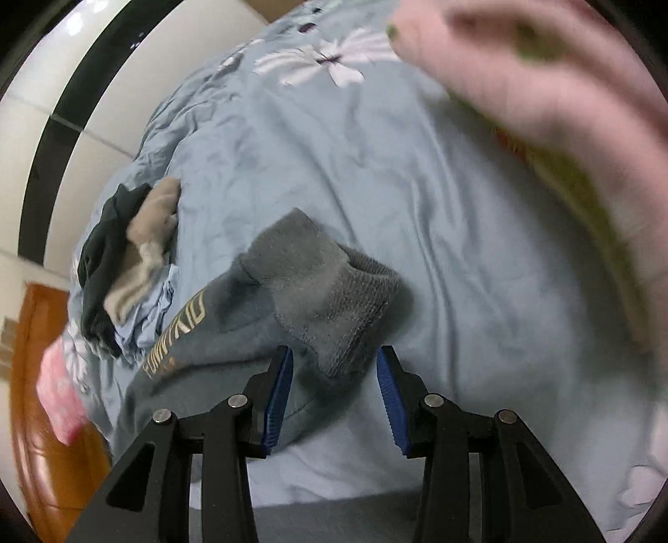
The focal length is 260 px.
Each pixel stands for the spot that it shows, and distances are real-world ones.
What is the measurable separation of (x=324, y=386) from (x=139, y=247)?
317 mm

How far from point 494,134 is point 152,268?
379 millimetres

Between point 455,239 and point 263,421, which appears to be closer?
point 263,421

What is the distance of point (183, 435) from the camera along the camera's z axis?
61 mm

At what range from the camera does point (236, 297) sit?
144 mm

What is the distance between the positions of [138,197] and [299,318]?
14.78 inches

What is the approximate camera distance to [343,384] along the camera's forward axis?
0.129m

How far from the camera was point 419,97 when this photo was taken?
0.134m

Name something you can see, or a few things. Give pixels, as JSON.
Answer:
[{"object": "wooden headboard", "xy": [38, 376]}]

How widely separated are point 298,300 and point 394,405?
2.69 inches

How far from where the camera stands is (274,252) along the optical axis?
5.34 inches

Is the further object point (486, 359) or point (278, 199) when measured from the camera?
point (278, 199)

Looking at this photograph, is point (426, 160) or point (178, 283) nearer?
point (426, 160)

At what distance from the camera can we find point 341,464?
124mm

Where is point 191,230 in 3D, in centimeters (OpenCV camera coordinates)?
(-15.8, -6.2, 24.9)

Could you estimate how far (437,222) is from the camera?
4.83 inches

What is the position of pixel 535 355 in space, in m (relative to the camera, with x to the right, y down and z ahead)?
(0.095, 0.032, 0.090)

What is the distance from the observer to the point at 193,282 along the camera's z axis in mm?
213
